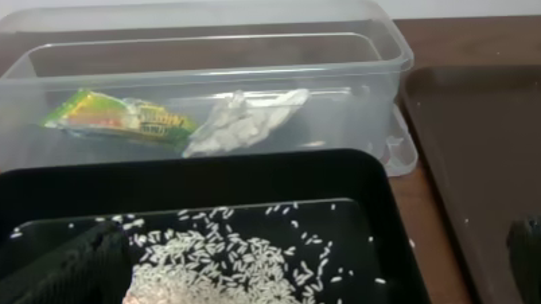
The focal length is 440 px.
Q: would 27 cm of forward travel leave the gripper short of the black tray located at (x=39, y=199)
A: No.
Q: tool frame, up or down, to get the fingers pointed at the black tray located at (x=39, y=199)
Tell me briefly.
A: Shift down.
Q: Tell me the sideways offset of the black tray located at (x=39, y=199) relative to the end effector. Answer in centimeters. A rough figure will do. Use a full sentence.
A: Compared with the fingertips, the black tray located at (x=39, y=199) sits off to the side by 19 cm left.
